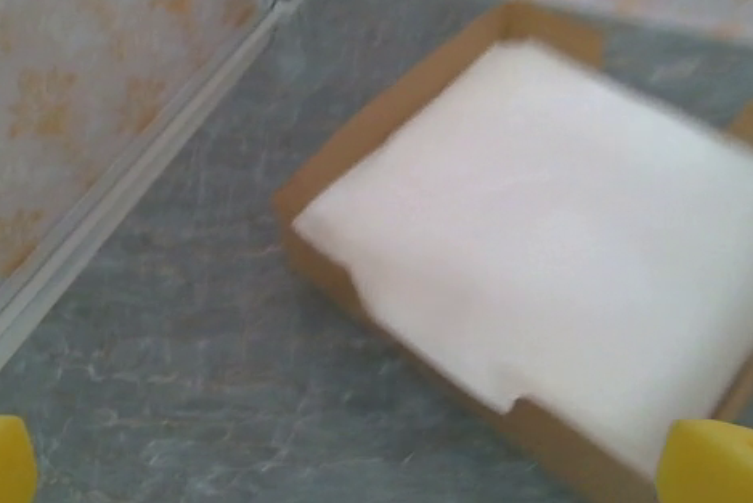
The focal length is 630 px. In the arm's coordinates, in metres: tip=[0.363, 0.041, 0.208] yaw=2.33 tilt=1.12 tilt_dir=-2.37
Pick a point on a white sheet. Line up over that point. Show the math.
White sheet: pixel (582, 253)
Going straight down, the gripper lands: below the image
Error right in the image ~ 0.107 m
Error up in the image ~ 0.143 m
Image right, in the arm's axes = (cos(yaw), sin(yaw)) = (cos(2.33), sin(2.33)) = (-0.688, 0.725)
Image up, in the arm's axes = (-sin(yaw), cos(yaw)) = (-0.725, -0.688)
Move = error right * image right + error up * image up = 0.107 * (-0.688, 0.725) + 0.143 * (-0.725, -0.688) = (-0.177, -0.021) m
Goal = tip + move = (0.363, 0.041) + (-0.177, -0.021) = (0.186, 0.020) m
Distance to move = sqrt((-0.177)**2 + (-0.021)**2) = 0.178 m
Lined up before moving (within 0.02 m)? 0.178 >= 0.02, so no
